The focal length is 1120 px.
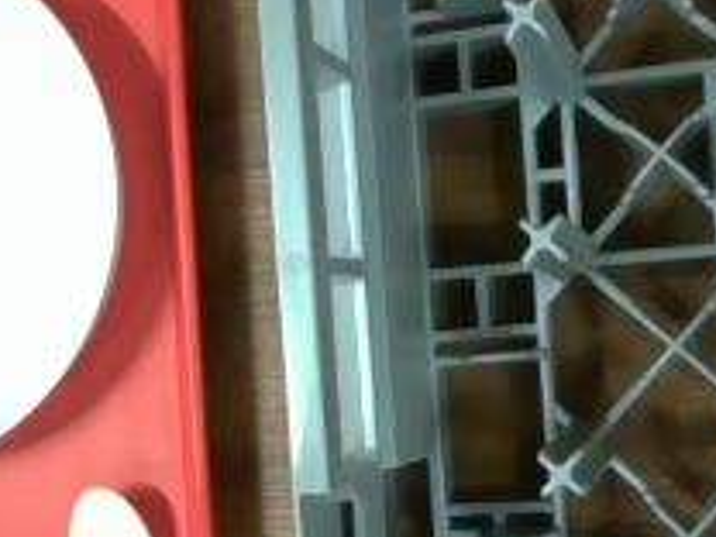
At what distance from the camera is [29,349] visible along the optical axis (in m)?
0.39

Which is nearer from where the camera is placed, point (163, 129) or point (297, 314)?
point (297, 314)

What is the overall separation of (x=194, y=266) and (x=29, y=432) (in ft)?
0.30

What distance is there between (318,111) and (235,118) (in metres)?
0.11

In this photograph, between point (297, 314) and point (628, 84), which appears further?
point (628, 84)

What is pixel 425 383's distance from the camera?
33.6 centimetres

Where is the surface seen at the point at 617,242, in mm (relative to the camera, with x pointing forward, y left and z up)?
(329, -76, 7)

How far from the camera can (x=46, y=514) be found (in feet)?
1.29

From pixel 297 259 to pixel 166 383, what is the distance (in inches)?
5.28

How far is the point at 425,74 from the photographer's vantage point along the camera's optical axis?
34.9 centimetres

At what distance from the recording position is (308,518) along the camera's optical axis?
25.9cm

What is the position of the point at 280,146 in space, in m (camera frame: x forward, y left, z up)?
(0.265, 0.018, 0.028)

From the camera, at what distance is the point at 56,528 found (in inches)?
15.37

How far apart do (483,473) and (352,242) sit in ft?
0.30

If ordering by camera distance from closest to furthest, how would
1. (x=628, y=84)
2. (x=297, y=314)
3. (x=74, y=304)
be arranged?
(x=297, y=314)
(x=628, y=84)
(x=74, y=304)

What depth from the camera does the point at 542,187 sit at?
0.33 metres

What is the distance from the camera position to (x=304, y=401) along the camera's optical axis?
0.26m

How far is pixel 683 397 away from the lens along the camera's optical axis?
0.33 meters

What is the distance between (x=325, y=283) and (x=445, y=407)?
9.0cm

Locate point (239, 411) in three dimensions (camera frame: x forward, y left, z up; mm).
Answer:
(374, 40, -48)

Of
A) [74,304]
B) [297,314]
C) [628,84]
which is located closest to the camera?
[297,314]

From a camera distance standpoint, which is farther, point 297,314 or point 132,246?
point 132,246
